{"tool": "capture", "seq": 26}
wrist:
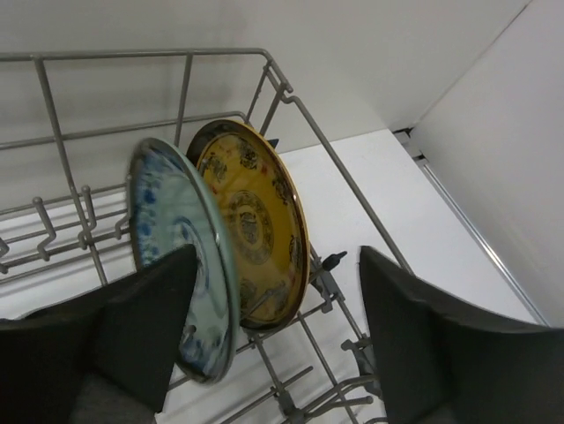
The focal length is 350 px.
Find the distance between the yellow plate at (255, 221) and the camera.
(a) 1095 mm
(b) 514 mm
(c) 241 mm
c
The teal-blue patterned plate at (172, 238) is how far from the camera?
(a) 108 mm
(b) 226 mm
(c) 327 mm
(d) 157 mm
b
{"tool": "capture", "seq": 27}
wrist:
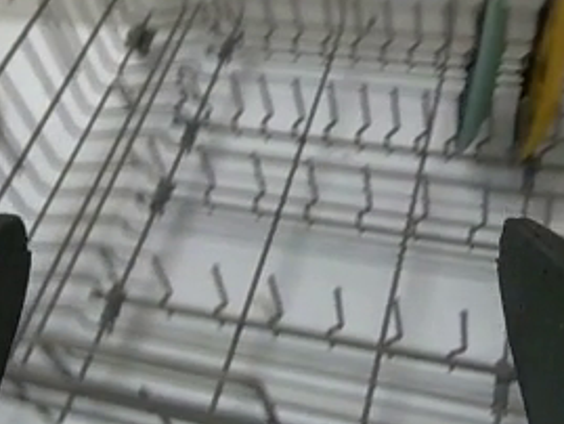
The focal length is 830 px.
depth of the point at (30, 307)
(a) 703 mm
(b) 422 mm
a
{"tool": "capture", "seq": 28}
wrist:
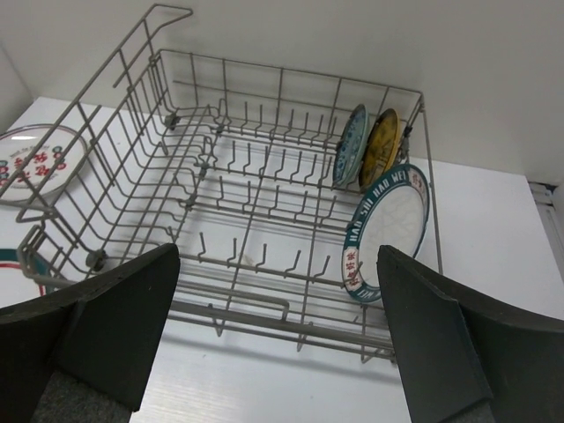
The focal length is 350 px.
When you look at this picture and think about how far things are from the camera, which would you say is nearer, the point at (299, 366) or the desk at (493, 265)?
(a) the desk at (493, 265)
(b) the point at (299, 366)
b
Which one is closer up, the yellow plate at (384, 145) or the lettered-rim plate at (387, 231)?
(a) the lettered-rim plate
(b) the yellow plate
a
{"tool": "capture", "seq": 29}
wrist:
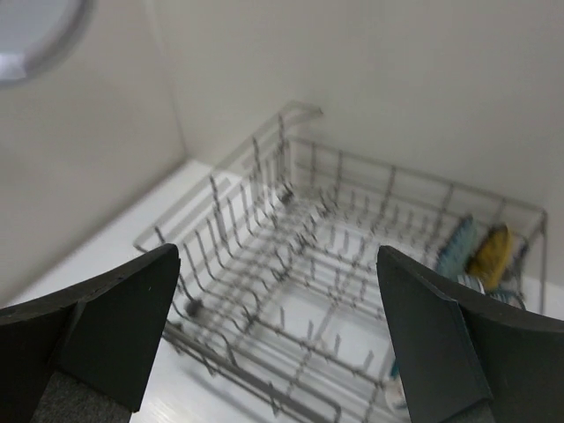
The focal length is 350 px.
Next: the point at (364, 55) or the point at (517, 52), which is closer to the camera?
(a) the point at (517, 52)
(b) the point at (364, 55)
a
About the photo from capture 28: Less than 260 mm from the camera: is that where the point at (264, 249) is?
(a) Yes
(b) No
b
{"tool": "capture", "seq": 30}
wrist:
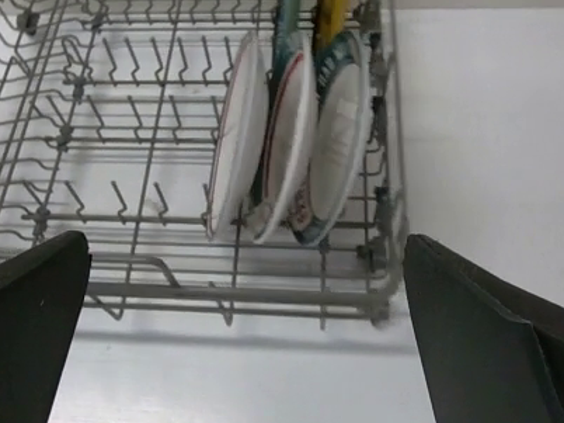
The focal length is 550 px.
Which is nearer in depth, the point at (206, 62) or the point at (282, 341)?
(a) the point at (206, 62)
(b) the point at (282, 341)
b
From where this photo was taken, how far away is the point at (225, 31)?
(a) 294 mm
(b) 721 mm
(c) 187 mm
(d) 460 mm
b
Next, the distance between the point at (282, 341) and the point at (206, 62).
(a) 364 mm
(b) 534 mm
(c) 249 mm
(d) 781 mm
a
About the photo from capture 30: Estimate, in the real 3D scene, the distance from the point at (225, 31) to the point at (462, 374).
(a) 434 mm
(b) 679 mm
b
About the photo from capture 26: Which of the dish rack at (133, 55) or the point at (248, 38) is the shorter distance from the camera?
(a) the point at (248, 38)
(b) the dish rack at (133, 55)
b
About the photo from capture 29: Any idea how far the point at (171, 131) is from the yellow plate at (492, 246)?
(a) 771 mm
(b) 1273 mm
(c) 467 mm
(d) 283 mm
a
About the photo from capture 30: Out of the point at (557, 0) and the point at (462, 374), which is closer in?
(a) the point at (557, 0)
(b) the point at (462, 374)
b
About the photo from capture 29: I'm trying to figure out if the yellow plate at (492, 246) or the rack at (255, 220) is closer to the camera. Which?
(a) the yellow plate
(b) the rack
a
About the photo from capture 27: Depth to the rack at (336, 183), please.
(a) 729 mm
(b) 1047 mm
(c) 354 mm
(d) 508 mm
a
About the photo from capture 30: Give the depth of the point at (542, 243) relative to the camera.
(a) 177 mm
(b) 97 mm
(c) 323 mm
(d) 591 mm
d
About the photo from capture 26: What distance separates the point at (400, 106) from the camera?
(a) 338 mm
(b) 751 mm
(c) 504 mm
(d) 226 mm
c
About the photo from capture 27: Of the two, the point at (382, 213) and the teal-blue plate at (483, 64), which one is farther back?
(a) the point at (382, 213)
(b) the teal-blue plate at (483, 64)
a
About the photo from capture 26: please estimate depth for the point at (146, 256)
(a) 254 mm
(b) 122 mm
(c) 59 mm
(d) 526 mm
a
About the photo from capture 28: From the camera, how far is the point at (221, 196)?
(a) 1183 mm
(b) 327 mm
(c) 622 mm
c
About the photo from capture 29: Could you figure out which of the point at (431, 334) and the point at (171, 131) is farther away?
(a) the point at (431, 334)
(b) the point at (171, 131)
b
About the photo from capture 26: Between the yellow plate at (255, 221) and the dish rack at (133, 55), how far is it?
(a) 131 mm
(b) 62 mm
a
